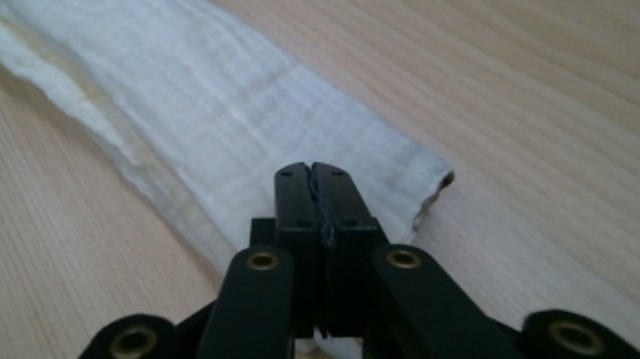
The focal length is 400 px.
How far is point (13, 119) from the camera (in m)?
0.17
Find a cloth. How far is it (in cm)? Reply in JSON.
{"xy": [236, 104], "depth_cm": 13.3}
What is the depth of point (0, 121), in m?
0.17
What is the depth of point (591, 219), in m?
0.13
